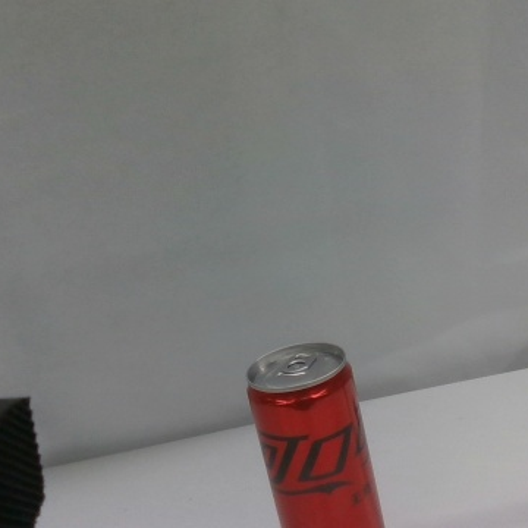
fingertip-to-red soda can distance ... 19.1 centimetres
